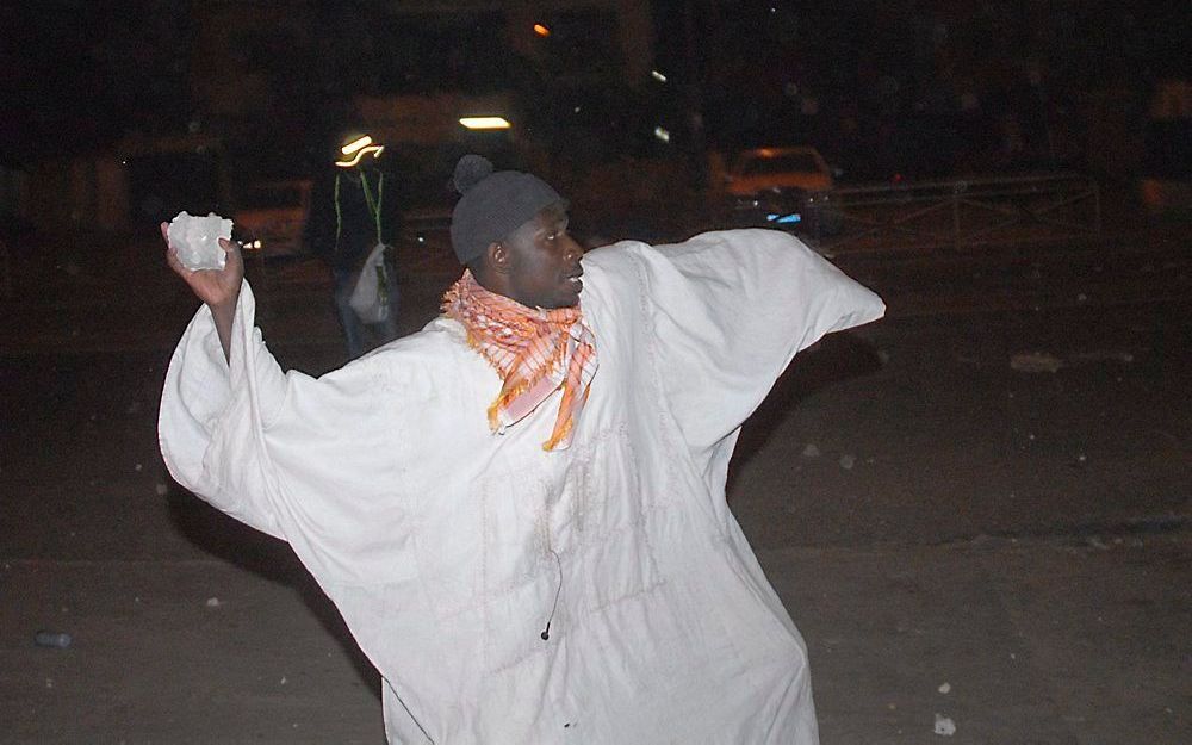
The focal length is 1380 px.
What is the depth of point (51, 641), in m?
5.414
